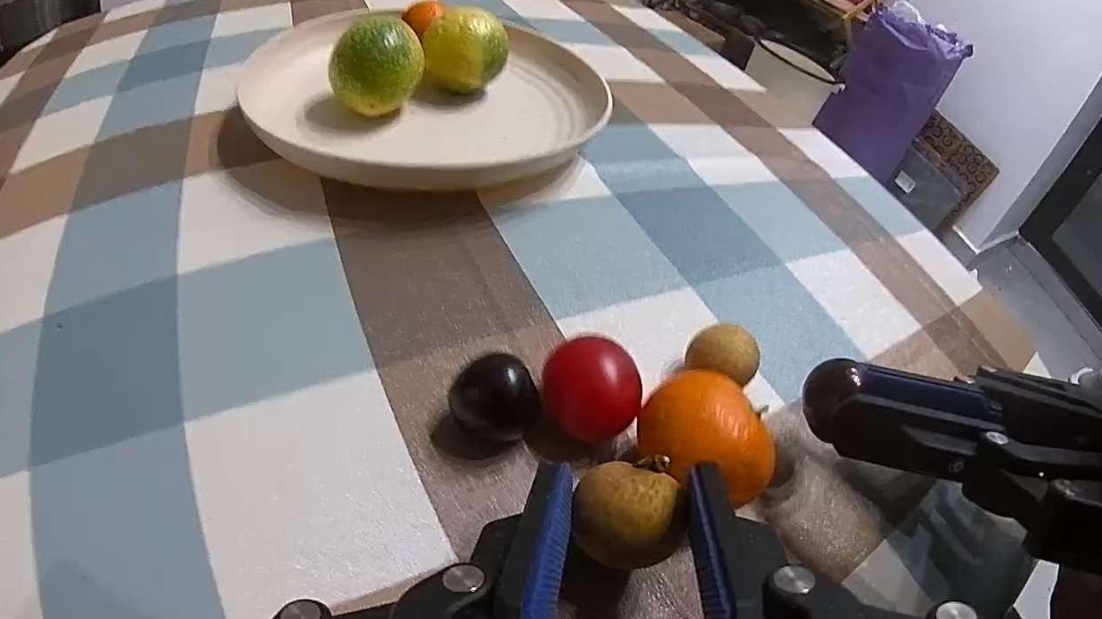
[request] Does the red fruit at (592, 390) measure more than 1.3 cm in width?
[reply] Yes
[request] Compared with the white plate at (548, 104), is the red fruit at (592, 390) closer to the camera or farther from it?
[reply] Closer
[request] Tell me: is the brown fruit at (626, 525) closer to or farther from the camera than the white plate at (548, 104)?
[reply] Closer
